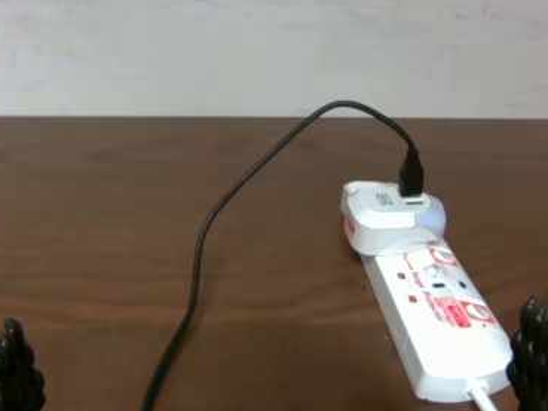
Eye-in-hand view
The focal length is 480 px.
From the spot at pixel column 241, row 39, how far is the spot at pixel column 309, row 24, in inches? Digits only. 3.2
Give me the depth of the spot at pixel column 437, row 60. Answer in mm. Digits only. 597
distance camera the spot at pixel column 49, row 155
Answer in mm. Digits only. 506
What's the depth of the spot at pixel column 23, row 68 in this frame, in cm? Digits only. 55.6
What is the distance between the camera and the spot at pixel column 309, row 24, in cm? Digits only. 56.1
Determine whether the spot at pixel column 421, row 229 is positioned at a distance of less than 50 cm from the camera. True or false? true
